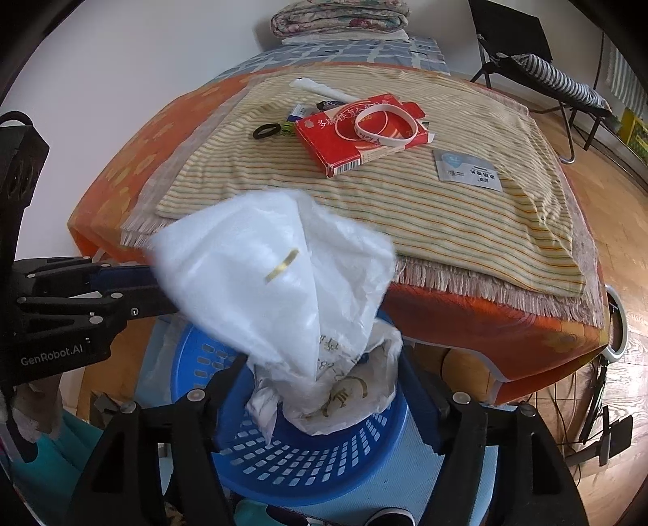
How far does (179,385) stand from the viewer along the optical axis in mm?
227

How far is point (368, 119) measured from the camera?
0.767ft

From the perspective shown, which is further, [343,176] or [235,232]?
[343,176]

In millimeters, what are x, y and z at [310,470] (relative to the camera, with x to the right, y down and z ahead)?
(-18, 225, 233)

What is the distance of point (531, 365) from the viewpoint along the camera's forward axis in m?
0.235

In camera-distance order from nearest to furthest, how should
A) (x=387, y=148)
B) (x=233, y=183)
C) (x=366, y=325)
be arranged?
(x=366, y=325) → (x=387, y=148) → (x=233, y=183)

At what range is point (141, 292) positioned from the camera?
0.361 ft

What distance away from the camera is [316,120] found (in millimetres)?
233

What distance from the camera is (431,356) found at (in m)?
0.439

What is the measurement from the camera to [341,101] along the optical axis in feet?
0.875

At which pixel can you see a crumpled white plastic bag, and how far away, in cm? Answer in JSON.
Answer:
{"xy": [276, 275], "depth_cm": 8.9}

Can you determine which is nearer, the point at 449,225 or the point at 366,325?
the point at 366,325

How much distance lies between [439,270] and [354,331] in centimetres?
12.4

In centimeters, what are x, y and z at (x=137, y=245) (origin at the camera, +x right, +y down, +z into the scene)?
(-25.2, -4.8, 26.2)

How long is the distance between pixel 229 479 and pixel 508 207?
0.397 metres

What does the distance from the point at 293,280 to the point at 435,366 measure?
1.434 ft

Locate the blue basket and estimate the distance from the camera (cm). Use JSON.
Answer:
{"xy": [308, 457], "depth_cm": 29.3}

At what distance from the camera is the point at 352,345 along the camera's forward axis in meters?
0.102

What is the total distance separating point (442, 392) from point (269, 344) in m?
0.069
